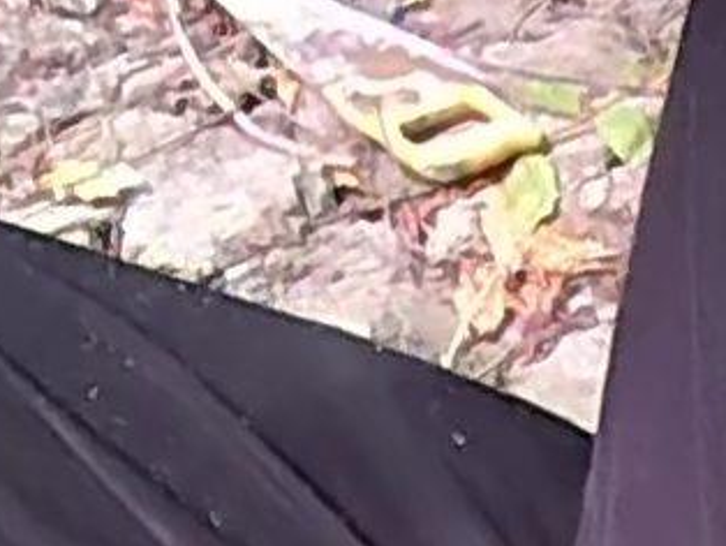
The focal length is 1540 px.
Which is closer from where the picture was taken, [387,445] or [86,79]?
[387,445]

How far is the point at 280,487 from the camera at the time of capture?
40.6 centimetres

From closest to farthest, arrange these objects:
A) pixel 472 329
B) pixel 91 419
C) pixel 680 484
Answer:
pixel 680 484, pixel 91 419, pixel 472 329

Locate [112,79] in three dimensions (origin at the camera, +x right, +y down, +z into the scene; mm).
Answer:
(-199, -153, 1217)

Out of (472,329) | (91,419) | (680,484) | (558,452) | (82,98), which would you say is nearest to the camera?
(680,484)

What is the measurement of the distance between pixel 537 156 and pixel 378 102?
0.427 ft

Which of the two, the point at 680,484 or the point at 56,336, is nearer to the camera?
the point at 680,484

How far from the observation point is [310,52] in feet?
4.097

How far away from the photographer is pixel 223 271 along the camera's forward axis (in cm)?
105.6

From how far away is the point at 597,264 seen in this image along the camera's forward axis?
3.547 feet

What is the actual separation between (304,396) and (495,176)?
729 mm

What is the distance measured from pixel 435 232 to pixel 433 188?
0.120 ft

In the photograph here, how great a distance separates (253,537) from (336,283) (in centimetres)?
65.7

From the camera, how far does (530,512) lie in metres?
0.440

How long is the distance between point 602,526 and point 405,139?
2.801 feet

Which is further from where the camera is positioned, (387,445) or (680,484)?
(387,445)

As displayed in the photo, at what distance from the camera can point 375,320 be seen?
102.9cm

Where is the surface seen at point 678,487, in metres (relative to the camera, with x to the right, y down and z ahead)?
(0.057, 0.038, 0.277)

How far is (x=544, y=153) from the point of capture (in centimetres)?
114.9

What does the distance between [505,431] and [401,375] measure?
3.5 centimetres

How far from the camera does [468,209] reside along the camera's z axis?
3.700 feet

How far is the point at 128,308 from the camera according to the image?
42.2 centimetres

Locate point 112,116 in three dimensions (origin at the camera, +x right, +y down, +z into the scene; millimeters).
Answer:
(-193, -120, 1177)
